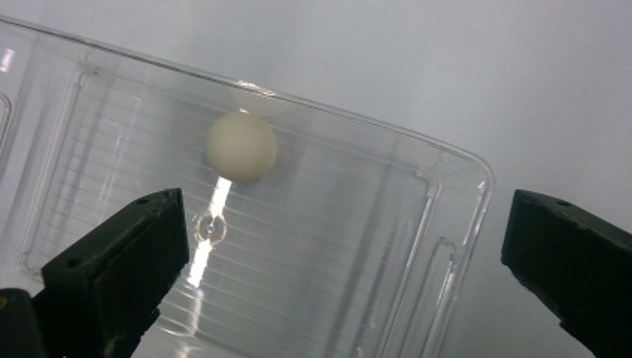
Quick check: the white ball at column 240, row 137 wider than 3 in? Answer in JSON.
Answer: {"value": false}
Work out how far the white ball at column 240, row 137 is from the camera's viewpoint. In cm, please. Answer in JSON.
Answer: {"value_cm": 21.7}
